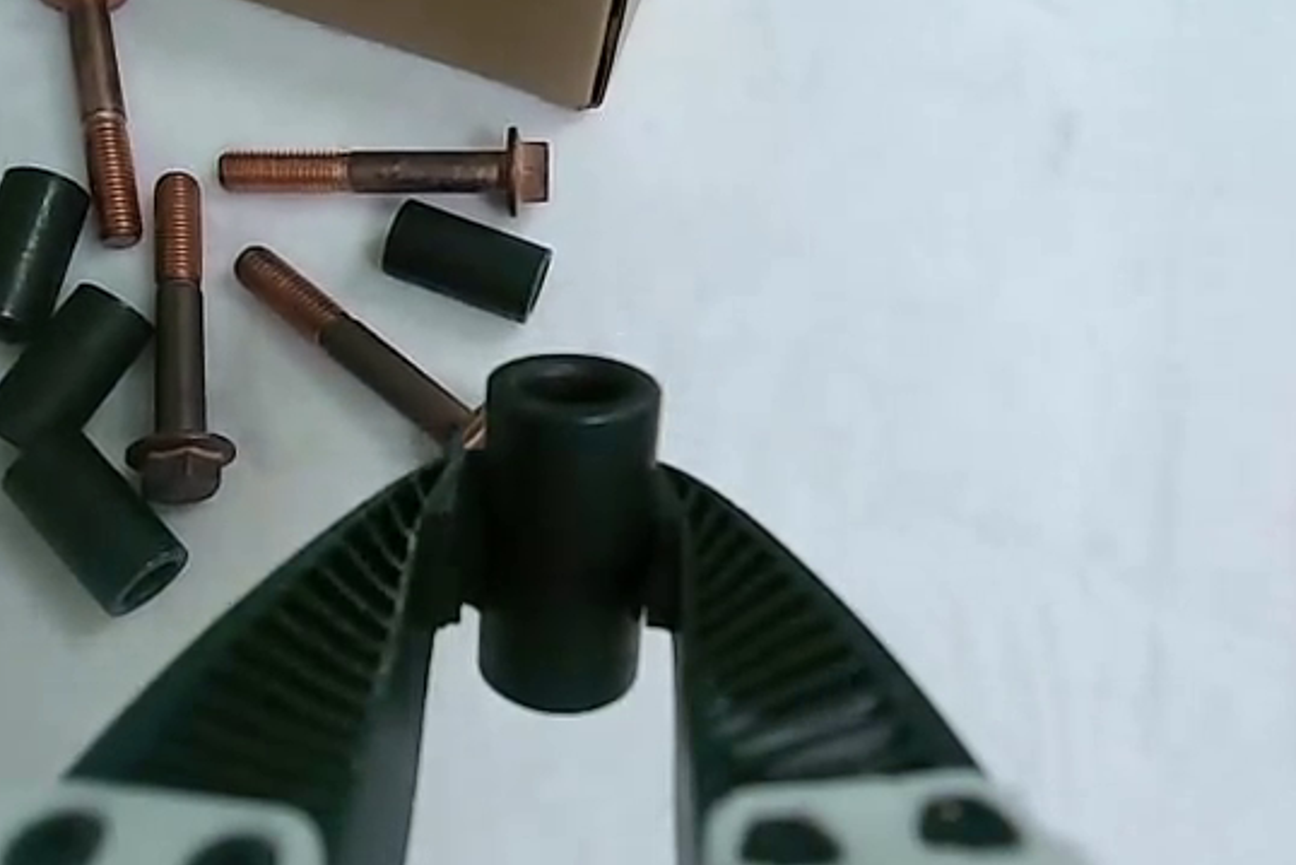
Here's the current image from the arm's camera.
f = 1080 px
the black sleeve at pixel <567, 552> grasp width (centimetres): 2.2
